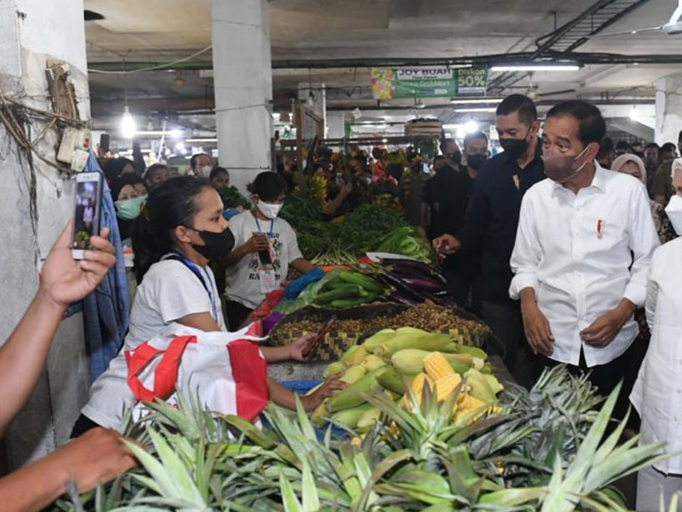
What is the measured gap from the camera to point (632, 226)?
3.25m

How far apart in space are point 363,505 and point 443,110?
93.9 feet

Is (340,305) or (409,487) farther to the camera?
(340,305)

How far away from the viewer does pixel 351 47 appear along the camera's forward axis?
1539 centimetres

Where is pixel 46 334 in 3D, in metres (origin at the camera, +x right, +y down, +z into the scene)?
(-0.73, 0.20, 1.80)

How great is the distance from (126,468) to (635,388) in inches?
87.6

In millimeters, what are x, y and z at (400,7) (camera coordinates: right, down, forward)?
(949, -3941, 11522)

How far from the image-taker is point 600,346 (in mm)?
3209

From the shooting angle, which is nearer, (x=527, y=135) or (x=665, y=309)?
(x=665, y=309)

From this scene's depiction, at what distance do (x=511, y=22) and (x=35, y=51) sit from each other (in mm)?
11051

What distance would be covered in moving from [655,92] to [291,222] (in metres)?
21.3

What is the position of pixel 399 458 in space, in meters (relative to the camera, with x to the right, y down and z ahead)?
(0.12, 0.41, 1.43)

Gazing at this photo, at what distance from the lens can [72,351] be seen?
11.2 ft

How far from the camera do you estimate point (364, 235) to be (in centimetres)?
661

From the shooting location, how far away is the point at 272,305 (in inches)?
178

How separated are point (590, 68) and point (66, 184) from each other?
19062mm

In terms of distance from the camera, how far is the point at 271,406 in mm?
1767

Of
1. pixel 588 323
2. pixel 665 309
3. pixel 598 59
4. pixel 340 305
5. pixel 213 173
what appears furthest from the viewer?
pixel 598 59

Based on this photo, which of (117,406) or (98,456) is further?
(117,406)

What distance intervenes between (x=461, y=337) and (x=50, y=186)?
196cm

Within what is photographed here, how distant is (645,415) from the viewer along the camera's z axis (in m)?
2.75

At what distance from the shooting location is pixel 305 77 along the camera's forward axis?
1899 centimetres

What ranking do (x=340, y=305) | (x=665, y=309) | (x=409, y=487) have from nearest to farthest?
(x=409, y=487) < (x=665, y=309) < (x=340, y=305)
